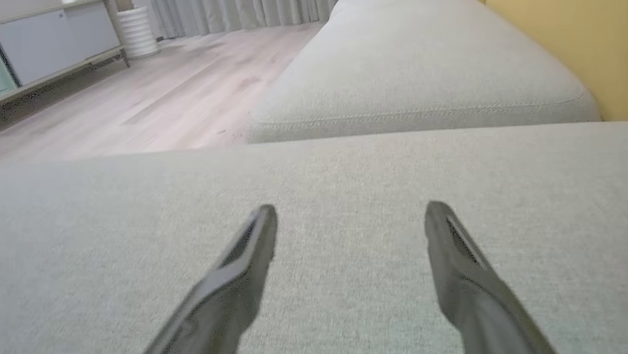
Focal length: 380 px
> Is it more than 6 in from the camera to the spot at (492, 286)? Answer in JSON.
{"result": false}
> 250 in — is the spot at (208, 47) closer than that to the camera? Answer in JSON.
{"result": true}
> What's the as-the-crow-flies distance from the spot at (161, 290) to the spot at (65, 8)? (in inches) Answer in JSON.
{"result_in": 111.1}
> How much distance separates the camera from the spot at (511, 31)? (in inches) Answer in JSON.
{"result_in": 30.2}
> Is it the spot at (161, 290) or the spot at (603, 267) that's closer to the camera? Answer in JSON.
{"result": "spot at (603, 267)"}
